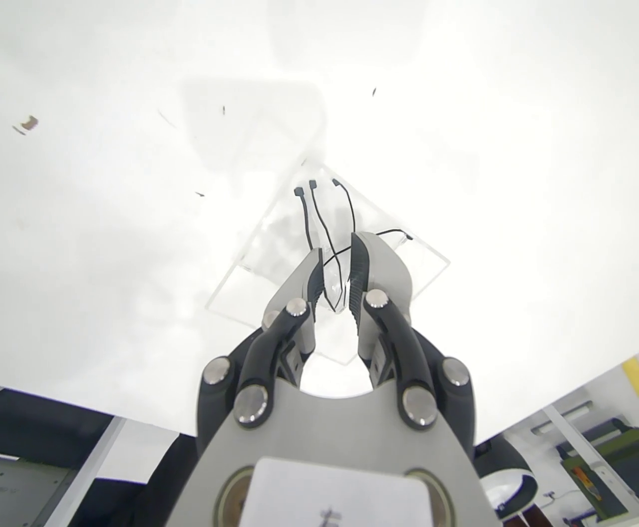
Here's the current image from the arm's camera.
Compute the depth of the spot at (x=192, y=208) in camera coordinates.
A. 8 centimetres
B. 13 centimetres
B. 13 centimetres
Tell me the distance between the camera and the spot at (x=311, y=290).
A. 16 centimetres
B. 10 centimetres
C. 6 centimetres
B. 10 centimetres
For this image, determine the depth of the spot at (x=364, y=381).
A. 23 centimetres
B. 13 centimetres
A. 23 centimetres
How far into the scene is the spot at (x=166, y=133), counting from the camera?
A. 19 centimetres
B. 11 centimetres
B. 11 centimetres
I want to know how far the spot at (x=272, y=18) is from the camera.
A. 21 centimetres
B. 10 centimetres
C. 5 centimetres
D. 2 centimetres
B. 10 centimetres
Distance of the spot at (x=543, y=37) from the lens?
A. 23 centimetres
B. 3 centimetres
C. 11 centimetres
D. 5 centimetres
C. 11 centimetres
Report the depth value at the spot at (x=215, y=367).
A. 5 centimetres
B. 11 centimetres
C. 16 centimetres
D. 7 centimetres
D. 7 centimetres
Please compute the straight-line distance between the spot at (x=192, y=208) and the spot at (x=543, y=37).
A. 6 centimetres
B. 9 centimetres
C. 21 centimetres
D. 14 centimetres
C. 21 centimetres
